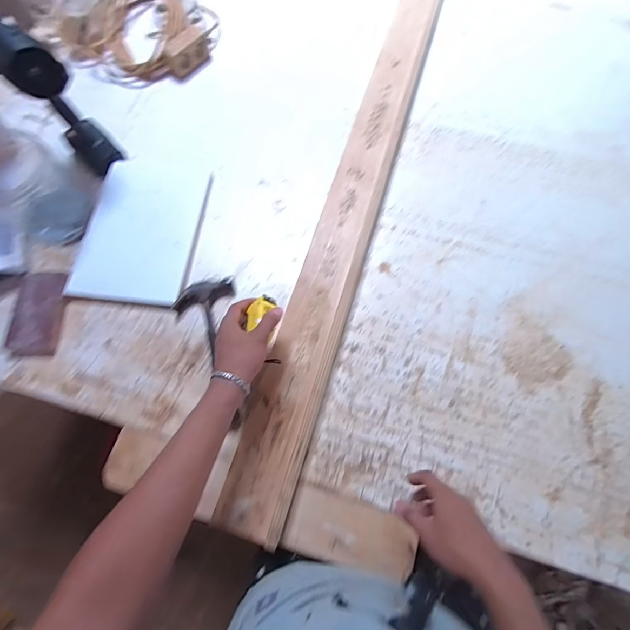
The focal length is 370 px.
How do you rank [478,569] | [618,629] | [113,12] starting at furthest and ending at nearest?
[618,629]
[113,12]
[478,569]

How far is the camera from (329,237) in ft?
2.333

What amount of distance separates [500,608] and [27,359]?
2.595 feet

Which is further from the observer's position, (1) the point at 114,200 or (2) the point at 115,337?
(1) the point at 114,200

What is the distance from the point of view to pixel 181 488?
40.3cm

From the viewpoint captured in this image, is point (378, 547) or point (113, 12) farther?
point (113, 12)

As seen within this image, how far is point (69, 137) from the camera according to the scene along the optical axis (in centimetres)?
77.6

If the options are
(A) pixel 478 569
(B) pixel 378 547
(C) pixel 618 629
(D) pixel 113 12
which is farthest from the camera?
(C) pixel 618 629

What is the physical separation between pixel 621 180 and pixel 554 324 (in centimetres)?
36.8

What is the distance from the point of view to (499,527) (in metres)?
0.558

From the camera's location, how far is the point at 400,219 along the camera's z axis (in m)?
0.743

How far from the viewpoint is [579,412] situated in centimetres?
60.4

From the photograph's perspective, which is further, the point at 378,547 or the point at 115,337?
the point at 115,337

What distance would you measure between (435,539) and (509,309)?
0.421m

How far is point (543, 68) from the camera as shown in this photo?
2.912ft

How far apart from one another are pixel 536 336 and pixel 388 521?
1.348 feet

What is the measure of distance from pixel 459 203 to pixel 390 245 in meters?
0.181

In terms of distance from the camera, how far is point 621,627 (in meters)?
1.232

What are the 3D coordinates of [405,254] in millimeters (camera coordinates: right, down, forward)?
(179, -120, 715)

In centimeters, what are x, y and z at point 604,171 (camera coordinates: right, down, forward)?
(61.7, -30.6, 74.9)

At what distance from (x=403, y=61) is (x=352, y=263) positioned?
0.561 metres

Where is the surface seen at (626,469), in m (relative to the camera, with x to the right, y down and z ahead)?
(0.498, 0.246, 0.574)

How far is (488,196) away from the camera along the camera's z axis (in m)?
0.751
